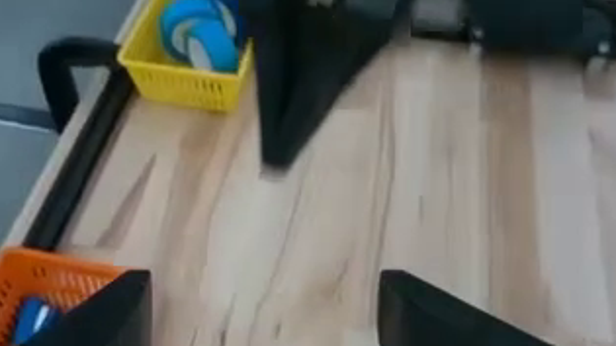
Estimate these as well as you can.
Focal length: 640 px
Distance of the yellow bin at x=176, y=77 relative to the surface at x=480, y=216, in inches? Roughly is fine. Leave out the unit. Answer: 11
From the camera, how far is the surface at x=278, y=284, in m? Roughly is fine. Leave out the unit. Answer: 0.47
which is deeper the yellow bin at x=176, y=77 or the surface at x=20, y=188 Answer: surface at x=20, y=188
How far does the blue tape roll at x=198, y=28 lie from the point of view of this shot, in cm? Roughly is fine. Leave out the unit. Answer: 56
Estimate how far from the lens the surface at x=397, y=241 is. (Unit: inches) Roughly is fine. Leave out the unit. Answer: 20
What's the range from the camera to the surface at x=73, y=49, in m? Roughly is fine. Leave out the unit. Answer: 0.56
